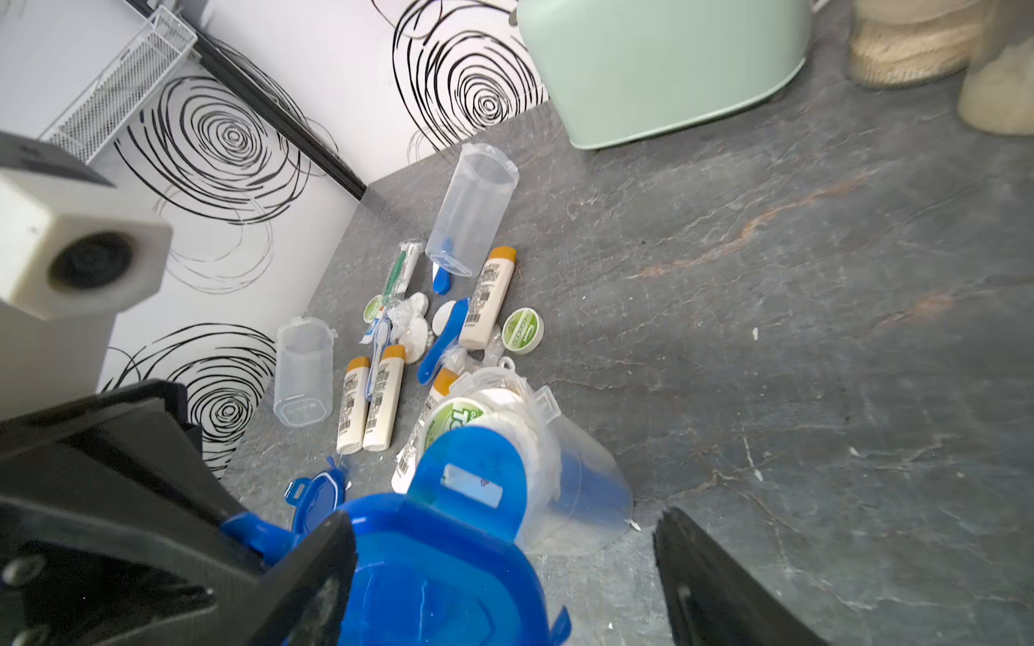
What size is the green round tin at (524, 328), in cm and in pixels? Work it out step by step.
Actual size: about 4.6 cm
Edge pixels: (512, 352), (534, 309)
Size in pixels = sqrt((534 - 512)^2 + (352 - 309)^2) = 48 px
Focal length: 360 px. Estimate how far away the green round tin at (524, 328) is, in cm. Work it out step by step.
Depth = focal length * actual size / size in pixels = 360 * 4.6 / 48 = 34.5 cm
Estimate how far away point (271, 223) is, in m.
0.767
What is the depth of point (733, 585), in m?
0.068
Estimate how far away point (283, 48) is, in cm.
67.0
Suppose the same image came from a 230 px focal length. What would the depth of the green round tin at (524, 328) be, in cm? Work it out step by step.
Depth = focal length * actual size / size in pixels = 230 * 4.6 / 48 = 22.0 cm
